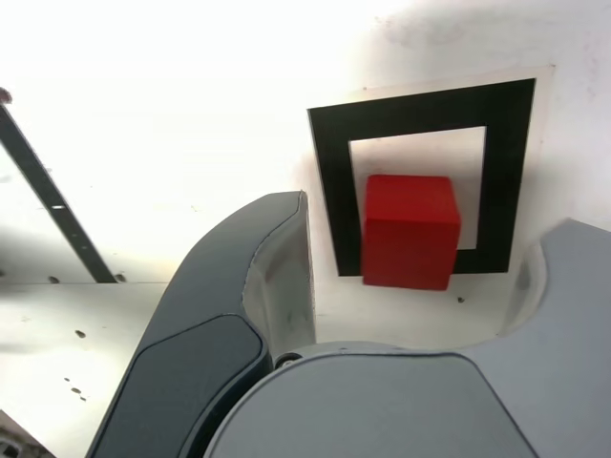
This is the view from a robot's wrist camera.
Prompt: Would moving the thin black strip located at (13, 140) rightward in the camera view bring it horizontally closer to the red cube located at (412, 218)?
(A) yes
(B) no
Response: (A)

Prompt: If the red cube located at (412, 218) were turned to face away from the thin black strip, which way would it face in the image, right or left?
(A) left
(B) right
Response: (B)

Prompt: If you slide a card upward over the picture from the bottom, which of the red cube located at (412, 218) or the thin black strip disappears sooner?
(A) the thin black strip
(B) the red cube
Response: (B)

